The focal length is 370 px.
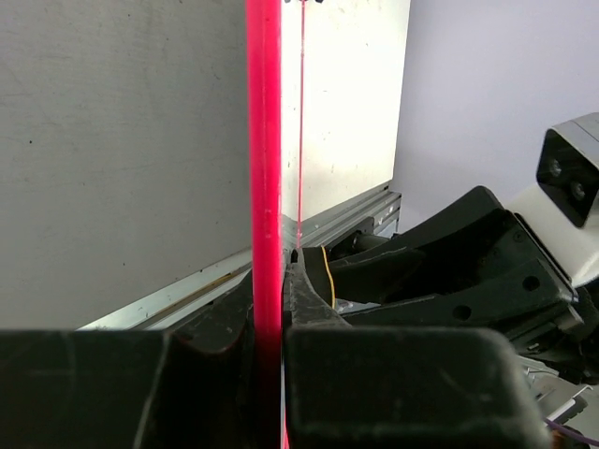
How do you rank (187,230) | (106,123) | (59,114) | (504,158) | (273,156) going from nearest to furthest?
(273,156) → (59,114) → (106,123) → (187,230) → (504,158)

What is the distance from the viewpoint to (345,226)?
60.0 centimetres

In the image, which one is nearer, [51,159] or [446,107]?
[51,159]

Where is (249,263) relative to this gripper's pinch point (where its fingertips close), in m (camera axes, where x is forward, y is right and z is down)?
(0.233, -0.039, 0.020)

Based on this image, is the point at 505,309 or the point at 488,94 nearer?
the point at 505,309

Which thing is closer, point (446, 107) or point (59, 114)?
point (59, 114)

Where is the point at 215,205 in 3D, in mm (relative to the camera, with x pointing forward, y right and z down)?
(314, -66, -19)

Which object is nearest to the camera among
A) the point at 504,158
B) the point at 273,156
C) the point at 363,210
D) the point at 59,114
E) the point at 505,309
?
the point at 273,156

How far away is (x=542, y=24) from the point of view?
638mm

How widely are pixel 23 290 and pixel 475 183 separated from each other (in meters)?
0.783

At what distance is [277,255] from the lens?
0.259 ft

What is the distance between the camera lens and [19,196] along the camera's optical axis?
0.183m

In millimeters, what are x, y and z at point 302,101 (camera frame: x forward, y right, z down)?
(408, 11, -141)

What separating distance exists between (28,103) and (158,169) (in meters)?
0.087

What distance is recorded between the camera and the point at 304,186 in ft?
1.467

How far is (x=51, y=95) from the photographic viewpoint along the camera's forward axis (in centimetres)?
18.8

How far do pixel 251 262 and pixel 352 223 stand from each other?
0.924 ft

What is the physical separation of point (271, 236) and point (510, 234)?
17.2 cm

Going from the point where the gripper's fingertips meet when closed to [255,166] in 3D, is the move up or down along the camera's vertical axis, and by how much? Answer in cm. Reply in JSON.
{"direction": "up", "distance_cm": 2.9}

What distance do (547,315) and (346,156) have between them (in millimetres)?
408

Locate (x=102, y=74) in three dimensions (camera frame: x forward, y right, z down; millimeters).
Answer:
(209, -109, -88)

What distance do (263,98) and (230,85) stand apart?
0.257m

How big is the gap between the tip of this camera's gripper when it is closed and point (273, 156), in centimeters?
8.4

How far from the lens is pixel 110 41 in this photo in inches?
8.22

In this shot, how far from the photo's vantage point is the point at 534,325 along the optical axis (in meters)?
0.173

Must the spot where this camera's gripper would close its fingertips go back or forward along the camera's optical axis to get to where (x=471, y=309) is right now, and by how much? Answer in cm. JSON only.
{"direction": "forward", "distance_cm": 2.8}

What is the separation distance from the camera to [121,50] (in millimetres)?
215
